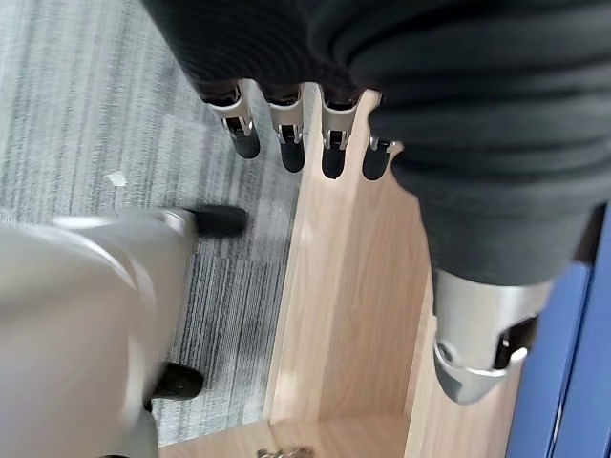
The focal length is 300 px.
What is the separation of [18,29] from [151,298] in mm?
554

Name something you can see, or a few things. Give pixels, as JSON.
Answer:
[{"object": "wooden cabinet panel", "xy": [354, 314]}]

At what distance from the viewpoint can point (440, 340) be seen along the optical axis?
0.084 metres

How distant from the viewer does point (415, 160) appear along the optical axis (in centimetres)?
6.2

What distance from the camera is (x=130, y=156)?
52.6cm

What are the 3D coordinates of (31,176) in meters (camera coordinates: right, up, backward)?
(-0.457, 0.114, -0.482)

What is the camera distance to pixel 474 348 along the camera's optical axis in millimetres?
76

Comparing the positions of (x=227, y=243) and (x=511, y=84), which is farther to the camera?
(x=227, y=243)

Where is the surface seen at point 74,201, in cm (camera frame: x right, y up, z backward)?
(-40.2, 7.5, -50.5)

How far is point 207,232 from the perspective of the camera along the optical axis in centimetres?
57.7

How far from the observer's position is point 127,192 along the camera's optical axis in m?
0.530

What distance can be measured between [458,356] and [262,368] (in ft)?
2.095

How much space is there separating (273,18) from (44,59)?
25.12 inches

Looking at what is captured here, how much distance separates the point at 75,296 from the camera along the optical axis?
0.156 meters

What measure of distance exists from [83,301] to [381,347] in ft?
2.045

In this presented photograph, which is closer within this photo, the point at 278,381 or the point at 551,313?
the point at 551,313

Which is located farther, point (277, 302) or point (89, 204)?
point (277, 302)

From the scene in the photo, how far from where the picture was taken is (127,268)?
213mm
